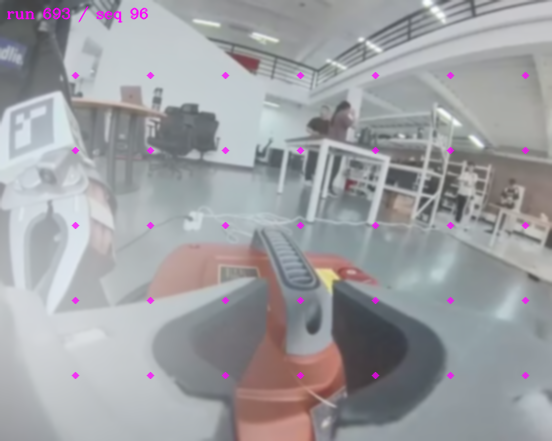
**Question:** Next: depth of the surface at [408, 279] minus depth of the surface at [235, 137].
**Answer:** -9.0ft

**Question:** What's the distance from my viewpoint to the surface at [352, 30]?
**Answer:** 11.7ft

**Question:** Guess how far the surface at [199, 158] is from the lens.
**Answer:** 11.8ft

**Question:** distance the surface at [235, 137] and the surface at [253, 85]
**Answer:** 3.9ft

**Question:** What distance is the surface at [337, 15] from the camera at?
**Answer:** 10.1ft

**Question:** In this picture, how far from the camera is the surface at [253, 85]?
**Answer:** 10.6ft

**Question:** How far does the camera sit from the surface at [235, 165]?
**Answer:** 12.9ft

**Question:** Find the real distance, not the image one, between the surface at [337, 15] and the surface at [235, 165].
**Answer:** 16.5ft

